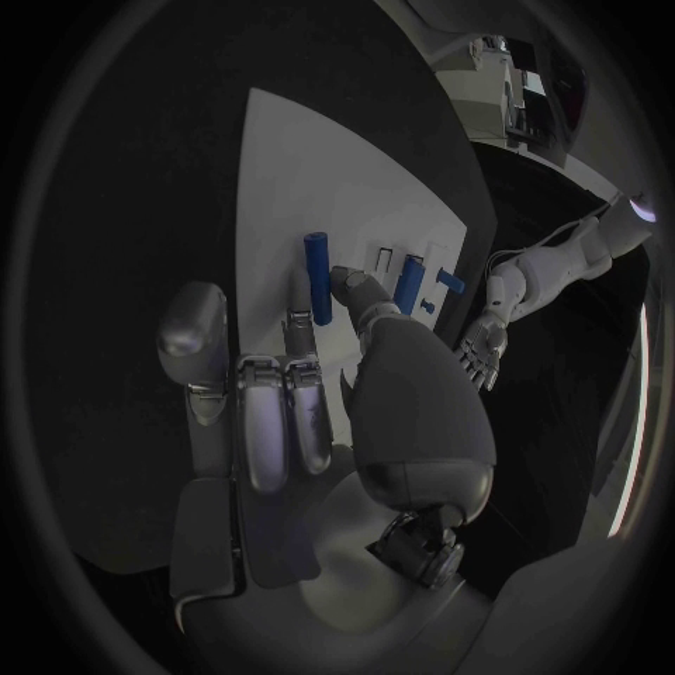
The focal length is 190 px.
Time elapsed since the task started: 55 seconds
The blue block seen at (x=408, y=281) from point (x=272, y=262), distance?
Roughly 138 millimeters in a straight line.

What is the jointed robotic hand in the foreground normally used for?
Grasping and handling objects

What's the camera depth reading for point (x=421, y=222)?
Point (x=421, y=222) sits about 204 millimeters away.

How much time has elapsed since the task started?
55 seconds have elapsed since the task started.

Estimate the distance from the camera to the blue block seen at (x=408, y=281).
It's 187 millimeters away.

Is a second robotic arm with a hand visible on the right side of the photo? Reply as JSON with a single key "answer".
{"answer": "yes"}

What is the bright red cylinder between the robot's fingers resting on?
The cylinder is blue, not red; it's over a white surface.

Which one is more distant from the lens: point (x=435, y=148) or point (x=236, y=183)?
My answer is point (x=435, y=148).

